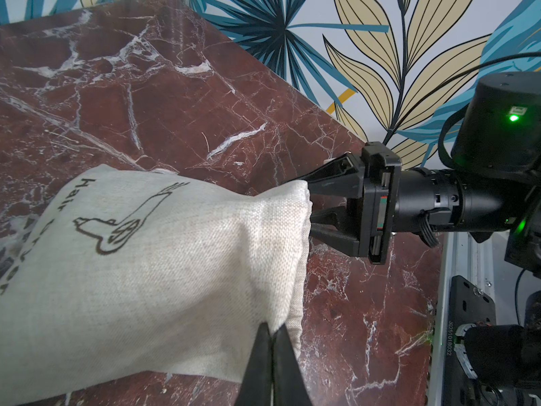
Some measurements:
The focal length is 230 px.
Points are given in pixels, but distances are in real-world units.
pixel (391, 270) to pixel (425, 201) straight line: 18 centimetres
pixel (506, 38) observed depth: 32 centimetres
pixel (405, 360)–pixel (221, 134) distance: 37 centimetres
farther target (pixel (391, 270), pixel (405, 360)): pixel (391, 270)
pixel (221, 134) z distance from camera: 35 centimetres
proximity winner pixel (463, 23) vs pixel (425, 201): pixel (425, 201)
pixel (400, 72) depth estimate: 41 centimetres
